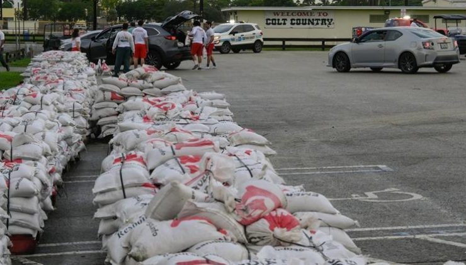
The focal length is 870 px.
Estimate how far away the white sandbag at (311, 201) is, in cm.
611.7
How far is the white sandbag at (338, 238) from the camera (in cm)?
595.3
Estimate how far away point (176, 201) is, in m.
5.387
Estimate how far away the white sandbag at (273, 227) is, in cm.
518.4
